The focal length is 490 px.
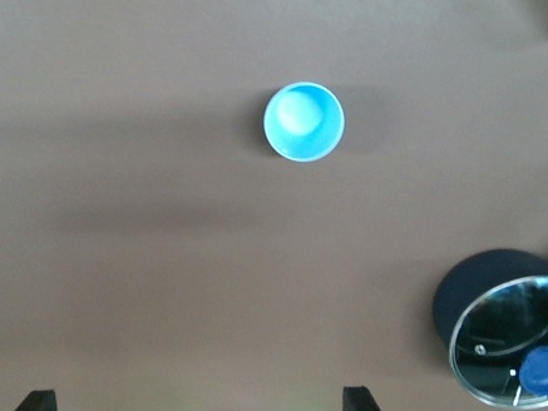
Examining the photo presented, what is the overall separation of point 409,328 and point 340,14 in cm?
40.0

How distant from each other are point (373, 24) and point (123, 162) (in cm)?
32.4

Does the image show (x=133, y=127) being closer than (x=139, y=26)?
No

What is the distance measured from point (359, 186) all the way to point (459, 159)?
11.6 cm

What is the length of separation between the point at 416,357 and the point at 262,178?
32.3cm

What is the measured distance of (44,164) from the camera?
1.905ft

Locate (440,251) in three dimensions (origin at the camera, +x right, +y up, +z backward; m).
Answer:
(0.204, -0.057, -0.613)

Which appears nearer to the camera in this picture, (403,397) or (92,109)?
(92,109)

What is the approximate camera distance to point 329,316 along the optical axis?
0.644 m

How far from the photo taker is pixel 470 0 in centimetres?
52.2

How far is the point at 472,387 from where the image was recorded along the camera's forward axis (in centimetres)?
57.5

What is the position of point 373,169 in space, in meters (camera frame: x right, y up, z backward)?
(0.115, 0.042, -0.581)

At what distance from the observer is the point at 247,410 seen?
2.283ft

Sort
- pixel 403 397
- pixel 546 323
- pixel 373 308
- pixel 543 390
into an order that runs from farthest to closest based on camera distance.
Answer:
1. pixel 403 397
2. pixel 373 308
3. pixel 546 323
4. pixel 543 390

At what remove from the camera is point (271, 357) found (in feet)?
2.186

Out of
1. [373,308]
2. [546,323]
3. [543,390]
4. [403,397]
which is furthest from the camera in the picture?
[403,397]

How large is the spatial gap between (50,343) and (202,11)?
49.5 cm

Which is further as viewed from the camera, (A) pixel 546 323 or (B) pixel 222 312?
(B) pixel 222 312

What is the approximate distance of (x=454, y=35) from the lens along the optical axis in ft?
1.751

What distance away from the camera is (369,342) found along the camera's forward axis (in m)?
0.656

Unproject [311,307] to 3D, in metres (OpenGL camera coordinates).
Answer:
(0.048, -0.134, -0.640)

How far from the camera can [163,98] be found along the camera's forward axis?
21.87 inches

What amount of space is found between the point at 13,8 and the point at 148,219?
28.6cm
